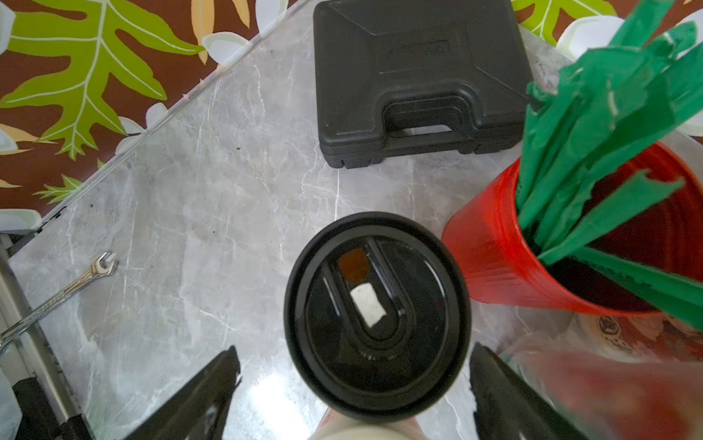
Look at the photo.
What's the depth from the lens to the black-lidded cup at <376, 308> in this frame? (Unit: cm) I'd estimate 11.2 cm.
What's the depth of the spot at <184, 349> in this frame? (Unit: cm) I'd estimate 28.6 cm.
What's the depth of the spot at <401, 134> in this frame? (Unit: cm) I'd estimate 31.0 cm.
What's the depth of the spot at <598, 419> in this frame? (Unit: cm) I'd estimate 14.7 cm.
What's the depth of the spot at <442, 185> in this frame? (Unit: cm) I'd estimate 31.0 cm.
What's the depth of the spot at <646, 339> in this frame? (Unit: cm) I'd estimate 21.7 cm.
